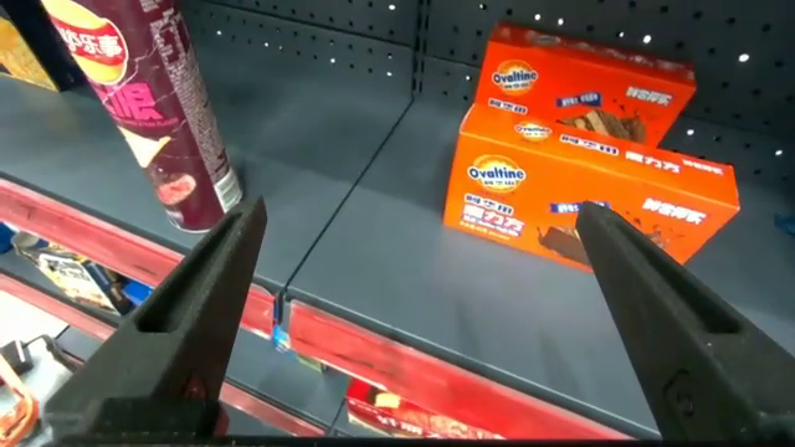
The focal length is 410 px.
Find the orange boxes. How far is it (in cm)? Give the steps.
Location: (584, 186)
Endpoints: (453, 165), (713, 232)
Size in pixels = √((713 − 453)² + (232 − 165)²) = 268 px
Actual size ≈ 17.3 cm
Distance from the camera = focal length × actual size ÷ size in pixels = 410 × 17.3 ÷ 268 = 26.5 cm
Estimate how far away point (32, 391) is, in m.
1.026
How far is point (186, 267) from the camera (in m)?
0.090
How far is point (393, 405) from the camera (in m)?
0.530
